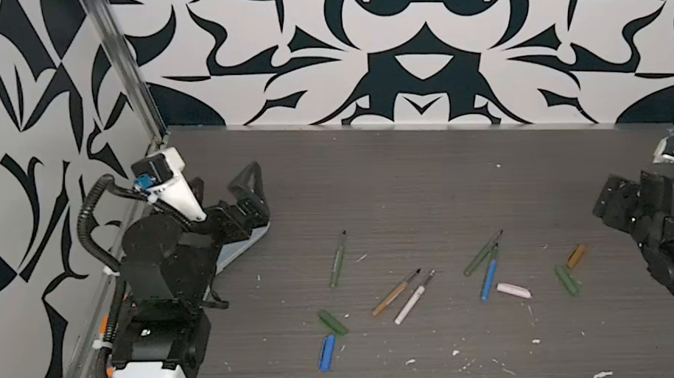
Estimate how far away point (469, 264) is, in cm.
101.8
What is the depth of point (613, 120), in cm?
130.0
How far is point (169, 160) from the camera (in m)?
0.641
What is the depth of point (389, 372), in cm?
89.4
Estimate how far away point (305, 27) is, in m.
1.111
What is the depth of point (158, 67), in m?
1.164
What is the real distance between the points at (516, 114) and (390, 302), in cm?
56.5
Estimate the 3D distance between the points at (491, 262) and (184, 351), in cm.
60.2
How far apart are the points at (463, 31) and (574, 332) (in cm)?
61.1
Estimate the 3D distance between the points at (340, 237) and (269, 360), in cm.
26.4
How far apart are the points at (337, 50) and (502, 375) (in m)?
0.707
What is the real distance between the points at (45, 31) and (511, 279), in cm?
88.9
